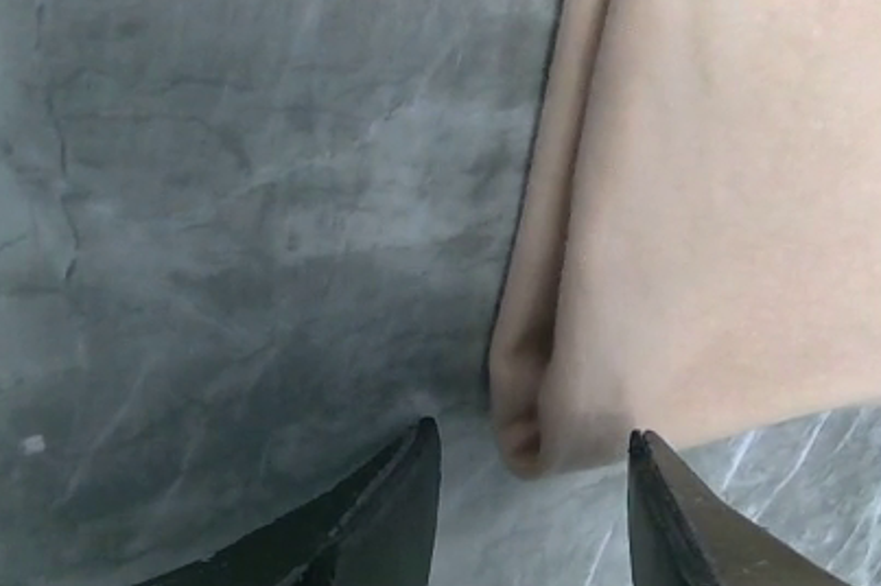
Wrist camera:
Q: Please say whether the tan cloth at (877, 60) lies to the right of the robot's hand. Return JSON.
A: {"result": true}
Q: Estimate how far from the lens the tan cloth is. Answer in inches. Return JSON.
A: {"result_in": 6.9}
